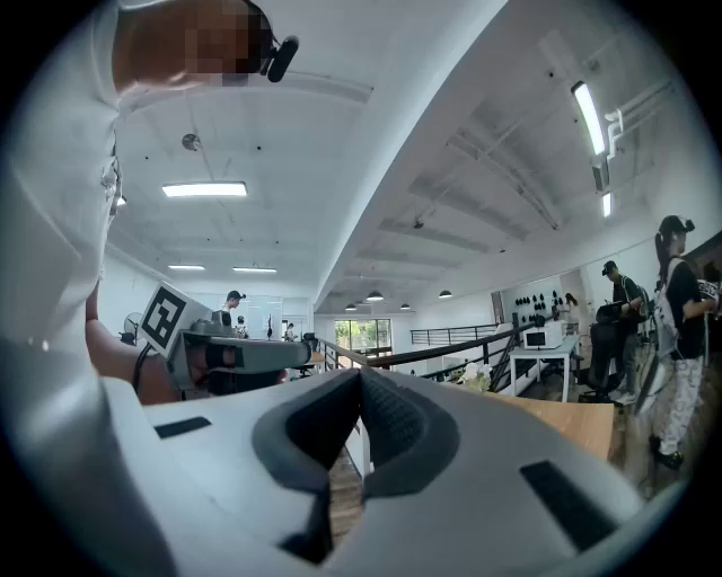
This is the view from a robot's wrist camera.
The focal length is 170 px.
> Of the two, point (437, 287) and point (307, 236), which is closest to the camera?
point (307, 236)
> Of the two, point (295, 189) and point (272, 364), which is closest to the camera?
point (272, 364)
> Of the two, point (264, 185) and point (296, 355), which is closest to the camera?
point (296, 355)
> Need depth of point (323, 168) from the camera.
2.36 m
